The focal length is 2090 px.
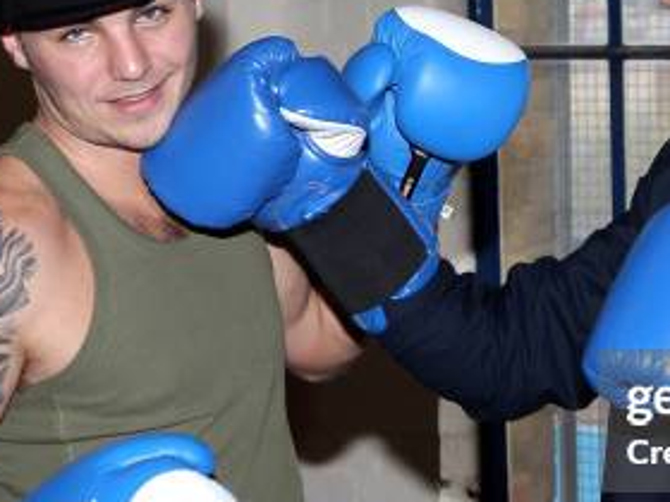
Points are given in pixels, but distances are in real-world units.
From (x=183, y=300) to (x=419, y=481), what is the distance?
1998 mm

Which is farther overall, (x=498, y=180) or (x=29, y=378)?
(x=498, y=180)

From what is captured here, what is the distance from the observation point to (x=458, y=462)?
3744 millimetres

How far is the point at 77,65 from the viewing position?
5.94 feet

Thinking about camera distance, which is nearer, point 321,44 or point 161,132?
point 161,132

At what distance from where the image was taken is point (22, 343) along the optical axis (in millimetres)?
1726

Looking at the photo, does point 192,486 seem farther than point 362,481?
No

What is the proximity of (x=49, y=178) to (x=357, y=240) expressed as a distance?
29 centimetres

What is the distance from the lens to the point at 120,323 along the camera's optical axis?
177 centimetres

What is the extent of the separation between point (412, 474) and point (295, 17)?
87cm

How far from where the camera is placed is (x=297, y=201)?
75.2 inches

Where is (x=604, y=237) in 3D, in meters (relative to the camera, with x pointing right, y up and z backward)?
(0.26, 0.01, -1.98)

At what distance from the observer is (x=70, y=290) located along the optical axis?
1.75m

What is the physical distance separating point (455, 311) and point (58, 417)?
0.39m

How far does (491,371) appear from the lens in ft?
6.32

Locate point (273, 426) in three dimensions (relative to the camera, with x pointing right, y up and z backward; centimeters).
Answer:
(-6, -16, -192)

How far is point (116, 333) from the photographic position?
176cm

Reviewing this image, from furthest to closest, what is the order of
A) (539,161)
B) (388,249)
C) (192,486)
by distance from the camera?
(539,161)
(388,249)
(192,486)

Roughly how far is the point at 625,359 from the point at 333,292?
37 centimetres

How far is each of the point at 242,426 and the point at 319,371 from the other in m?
0.24

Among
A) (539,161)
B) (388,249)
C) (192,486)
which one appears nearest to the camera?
(192,486)

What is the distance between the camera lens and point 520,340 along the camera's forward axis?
194 centimetres

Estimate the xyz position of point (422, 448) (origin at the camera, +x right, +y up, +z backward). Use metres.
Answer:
(0.16, -0.36, -3.77)
